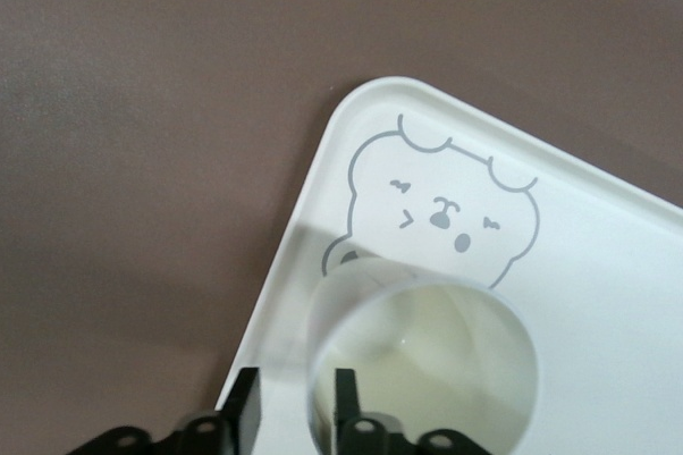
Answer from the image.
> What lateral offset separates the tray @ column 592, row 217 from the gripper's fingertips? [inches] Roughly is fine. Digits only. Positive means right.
+6
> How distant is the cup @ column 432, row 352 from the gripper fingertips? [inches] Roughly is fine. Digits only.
3
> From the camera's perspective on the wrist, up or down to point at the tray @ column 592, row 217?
up
